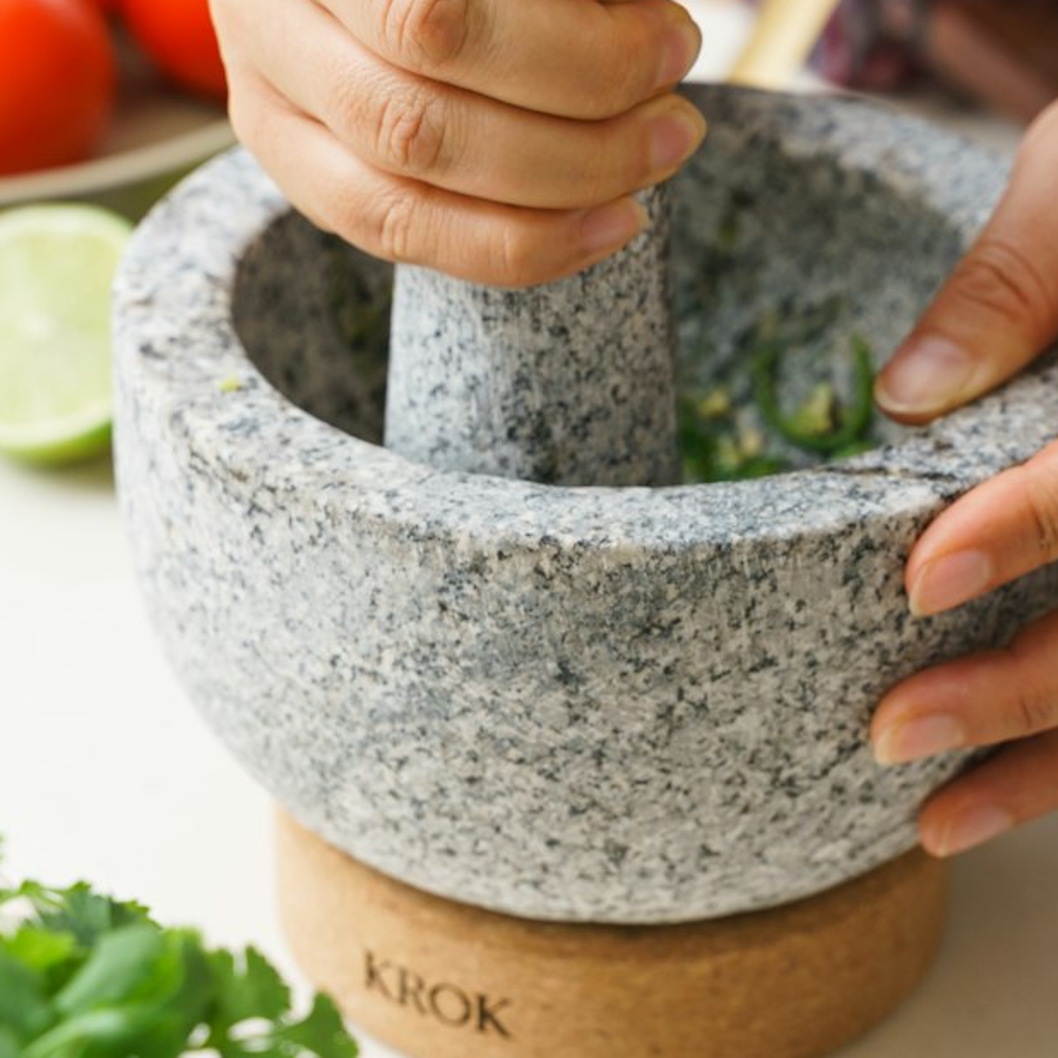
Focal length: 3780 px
Given the stone pestle and the lime half at (x=21, y=329), the farther one from the lens is the lime half.
